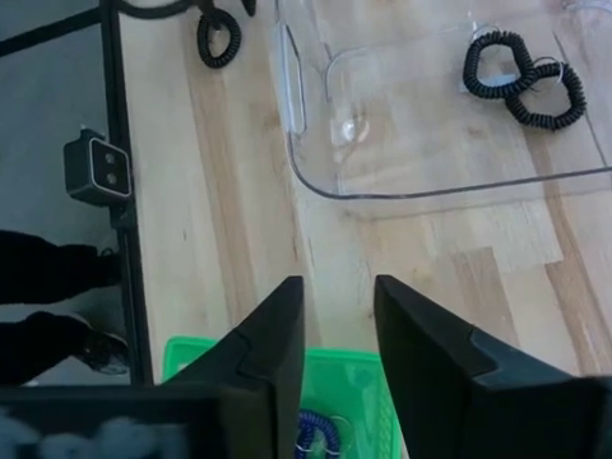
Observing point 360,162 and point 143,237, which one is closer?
point 360,162

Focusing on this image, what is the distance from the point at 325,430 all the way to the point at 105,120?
329 millimetres

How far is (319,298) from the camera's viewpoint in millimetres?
314

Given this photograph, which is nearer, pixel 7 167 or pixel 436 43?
pixel 436 43

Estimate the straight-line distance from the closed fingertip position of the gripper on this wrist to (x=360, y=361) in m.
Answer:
0.15

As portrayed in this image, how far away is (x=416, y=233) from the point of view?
1.010ft

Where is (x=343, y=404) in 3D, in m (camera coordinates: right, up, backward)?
(0.026, -0.123, -0.291)

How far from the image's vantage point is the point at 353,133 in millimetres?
333

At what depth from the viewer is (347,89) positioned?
13.42 inches

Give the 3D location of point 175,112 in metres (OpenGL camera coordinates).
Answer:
(-0.117, 0.105, -0.373)

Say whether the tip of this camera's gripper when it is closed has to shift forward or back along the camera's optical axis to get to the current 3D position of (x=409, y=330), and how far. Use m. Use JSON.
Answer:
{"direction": "back", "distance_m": 0.029}

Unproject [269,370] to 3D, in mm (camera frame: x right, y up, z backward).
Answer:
(-5, -21, -61)

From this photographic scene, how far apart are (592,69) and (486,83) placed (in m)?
0.07

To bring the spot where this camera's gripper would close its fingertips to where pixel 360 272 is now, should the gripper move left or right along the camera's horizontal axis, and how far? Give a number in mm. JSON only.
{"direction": "right", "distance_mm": 29}

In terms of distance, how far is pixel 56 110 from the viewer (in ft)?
4.92

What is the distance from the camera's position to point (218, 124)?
1.184 feet

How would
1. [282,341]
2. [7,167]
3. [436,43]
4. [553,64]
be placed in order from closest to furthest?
[282,341], [553,64], [436,43], [7,167]

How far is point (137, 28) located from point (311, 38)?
17.6 cm

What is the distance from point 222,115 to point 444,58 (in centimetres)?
18.9

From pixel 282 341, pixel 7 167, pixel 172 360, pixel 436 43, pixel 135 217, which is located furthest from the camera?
pixel 7 167

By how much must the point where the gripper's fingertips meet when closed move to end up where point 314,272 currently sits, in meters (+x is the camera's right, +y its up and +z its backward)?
(-0.005, -0.014, -0.210)

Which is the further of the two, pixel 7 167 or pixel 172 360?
pixel 7 167

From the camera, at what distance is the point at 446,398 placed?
6.6 cm

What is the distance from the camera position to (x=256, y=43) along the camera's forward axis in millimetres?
368

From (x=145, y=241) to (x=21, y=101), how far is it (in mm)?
1596

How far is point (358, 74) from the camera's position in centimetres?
34.2

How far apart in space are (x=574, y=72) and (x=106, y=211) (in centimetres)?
38.9
